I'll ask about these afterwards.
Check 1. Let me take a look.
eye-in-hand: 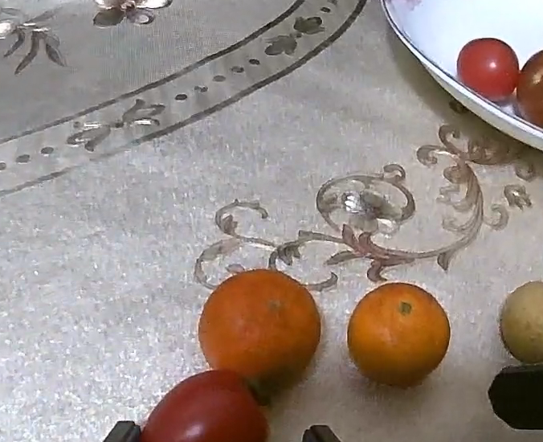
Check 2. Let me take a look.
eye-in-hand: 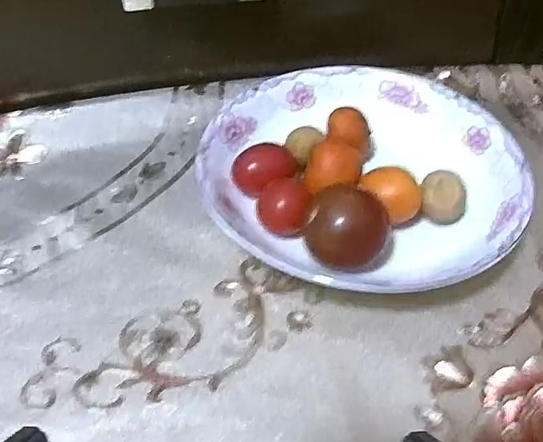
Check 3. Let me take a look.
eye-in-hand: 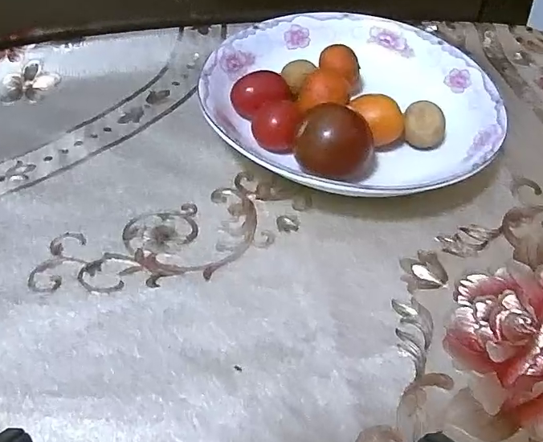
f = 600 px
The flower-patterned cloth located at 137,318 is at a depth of 26 cm.
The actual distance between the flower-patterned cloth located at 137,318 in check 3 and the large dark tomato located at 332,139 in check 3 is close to 13 cm.
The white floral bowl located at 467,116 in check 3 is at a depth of 35 cm.
